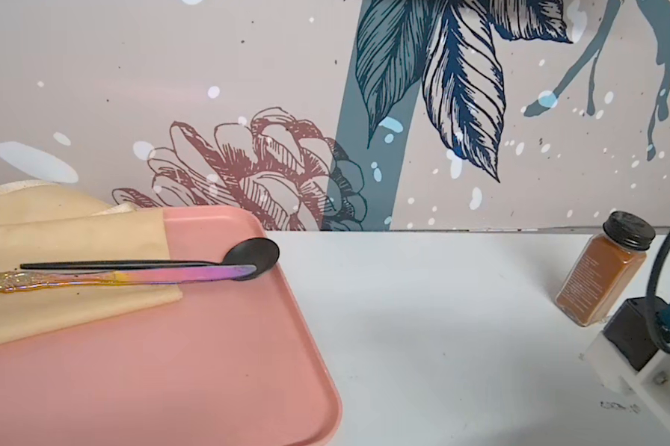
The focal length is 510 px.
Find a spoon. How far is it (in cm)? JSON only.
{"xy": [252, 258], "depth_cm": 46.0}
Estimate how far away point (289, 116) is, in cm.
49.9
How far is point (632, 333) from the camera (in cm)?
27.3
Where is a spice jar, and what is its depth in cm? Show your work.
Location: (615, 252)
Opposite edges: (572, 318), (639, 217)
Span in the image = sqrt((639 - 572)^2 + (318 - 217)^2) = 121 px
True span ≈ 11.1 cm
Distance = focal length * true span / span in the image = 510 * 11.1 / 121 = 46.8 cm
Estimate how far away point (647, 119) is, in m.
0.646
